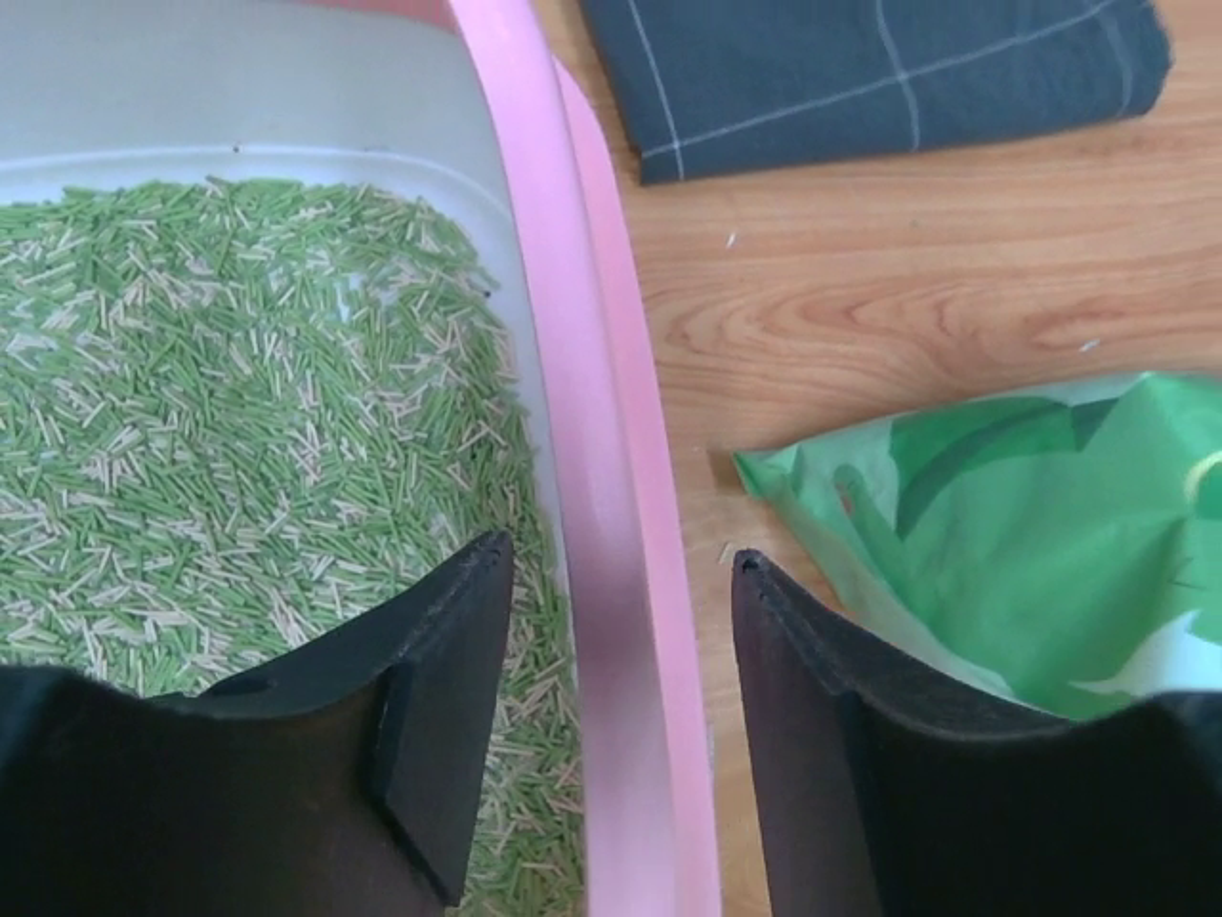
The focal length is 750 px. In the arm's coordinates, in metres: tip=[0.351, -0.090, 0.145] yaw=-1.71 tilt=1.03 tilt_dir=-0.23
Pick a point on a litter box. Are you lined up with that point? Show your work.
Litter box: pixel (176, 90)
Going straight down, the gripper lands at: (619, 558)
Offset right in the image ≈ -0.141 m
Offset up in the image ≈ 0.154 m
Image right, in the arm's axes = (cos(yaw), sin(yaw)) = (cos(-1.71), sin(-1.71)) = (-0.139, -0.990)
Image up, in the arm's axes = (-sin(yaw), cos(yaw)) = (0.990, -0.139)
Move = offset right * image right + offset up * image up = -0.141 * (-0.139, -0.990) + 0.154 * (0.990, -0.139) = (0.172, 0.118) m
Goal = tip + move = (0.351, -0.090) + (0.172, 0.118) = (0.523, 0.028) m
Length of the move = sqrt(0.172^2 + 0.118^2) = 0.209 m
Lined up (within 0.02 m)? 0.209 >= 0.02, so no
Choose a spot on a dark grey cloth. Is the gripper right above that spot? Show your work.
Dark grey cloth: pixel (728, 85)
Going straight down, the gripper lands at: (619, 558)
Offset right in the image ≈ 0.051 m
Offset up in the image ≈ 0.182 m
Image right, in the arm's axes = (cos(yaw), sin(yaw)) = (cos(-1.71), sin(-1.71)) = (-0.139, -0.990)
Image up, in the arm's axes = (-sin(yaw), cos(yaw)) = (0.990, -0.139)
Move = offset right * image right + offset up * image up = 0.051 * (-0.139, -0.990) + 0.182 * (0.990, -0.139) = (0.173, -0.076) m
Goal = tip + move = (0.351, -0.090) + (0.173, -0.076) = (0.524, -0.166) m
Length of the move = sqrt(0.173^2 + (-0.076)^2) = 0.189 m
Lined up (within 0.02 m)? 0.189 >= 0.02, so no
